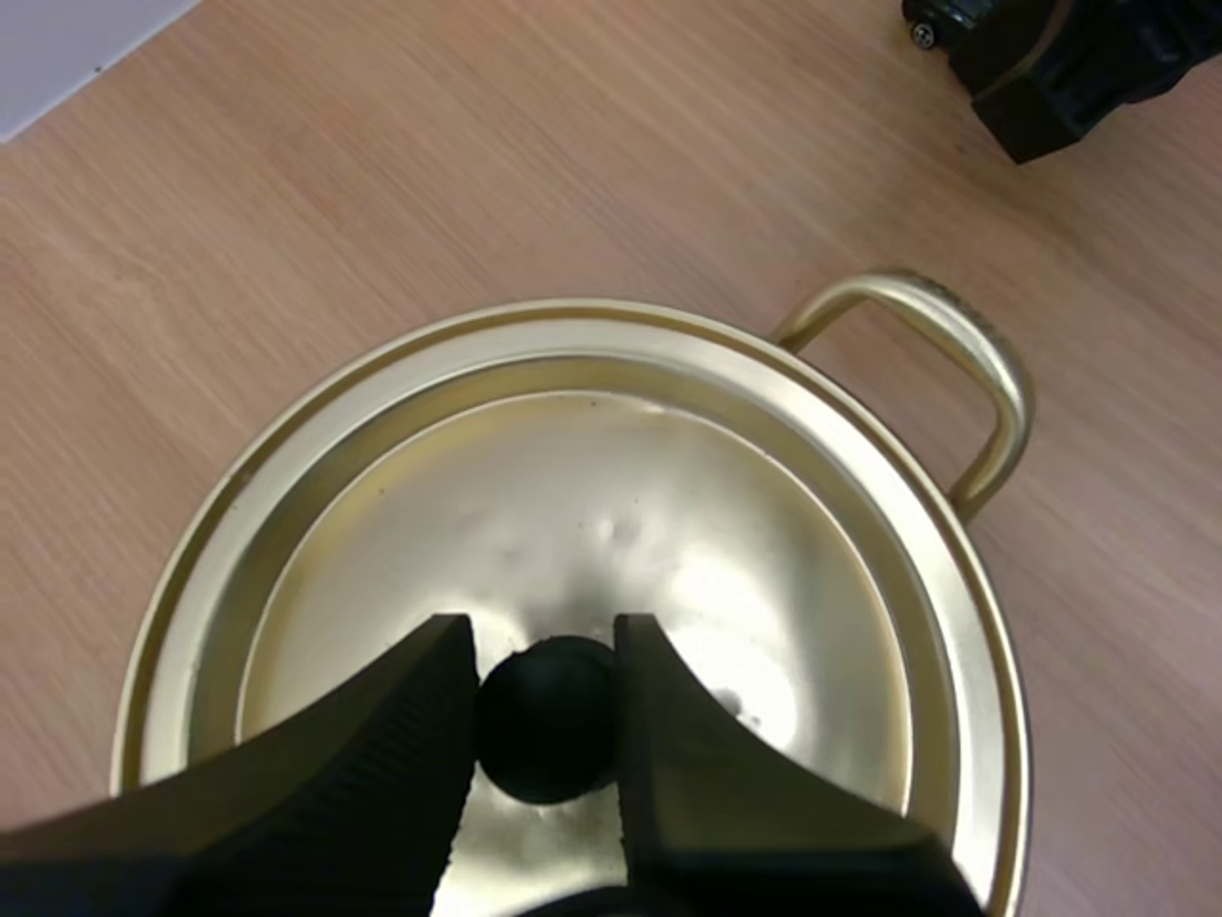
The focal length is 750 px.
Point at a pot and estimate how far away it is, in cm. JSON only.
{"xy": [541, 469], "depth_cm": 15.7}
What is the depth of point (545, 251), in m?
0.247
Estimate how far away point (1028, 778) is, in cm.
13.6
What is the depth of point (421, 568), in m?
0.157
